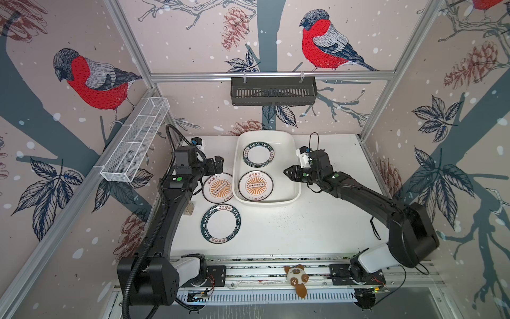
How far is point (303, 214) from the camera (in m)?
0.916
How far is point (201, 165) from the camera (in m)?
0.690
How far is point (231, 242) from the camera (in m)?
0.824
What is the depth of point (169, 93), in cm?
103.2
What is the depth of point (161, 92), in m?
1.018
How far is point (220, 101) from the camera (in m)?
1.084
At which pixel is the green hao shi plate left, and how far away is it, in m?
(220, 223), 0.876 m
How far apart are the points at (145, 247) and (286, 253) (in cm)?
58.0
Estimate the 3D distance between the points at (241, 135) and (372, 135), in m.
0.802
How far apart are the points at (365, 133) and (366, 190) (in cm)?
80.3
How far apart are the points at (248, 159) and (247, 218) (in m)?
0.338
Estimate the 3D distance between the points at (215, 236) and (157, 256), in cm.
46.9
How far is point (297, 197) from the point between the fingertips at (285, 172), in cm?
12.7
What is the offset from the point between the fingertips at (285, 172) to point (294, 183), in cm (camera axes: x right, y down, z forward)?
6.2, 7.0, 12.2
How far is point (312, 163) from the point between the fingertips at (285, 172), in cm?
19.0
